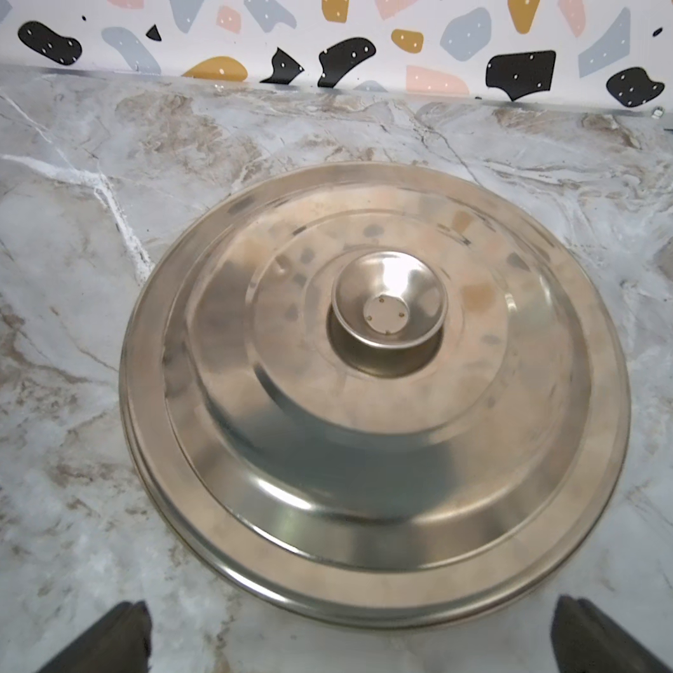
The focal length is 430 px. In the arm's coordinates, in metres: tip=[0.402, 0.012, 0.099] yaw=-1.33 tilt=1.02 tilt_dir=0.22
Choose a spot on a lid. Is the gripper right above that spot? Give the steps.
Lid: at (377, 410)
Where the gripper would land: (351, 639)
Gap right in the picture ≈ 0.010 m
Gap up in the picture ≈ 0.086 m
Picture right, in the arm's axes = (cos(yaw), sin(yaw)) = (cos(-1.33), sin(-1.33)) = (0.238, -0.971)
Picture up, in the arm's axes = (-sin(yaw), cos(yaw)) = (0.971, 0.238)
Move = gap right × picture right + gap up × picture up = 0.010 × (0.238, -0.971) + 0.086 × (0.971, 0.238) = (0.086, 0.011) m
Goal = tip + move = (0.402, 0.012) + (0.086, 0.011) = (0.488, 0.023) m
Length of the move = √(0.086² + 0.011²) = 0.087 m
Lined up (within 0.02 m)? 0.087 ≥ 0.02, so no
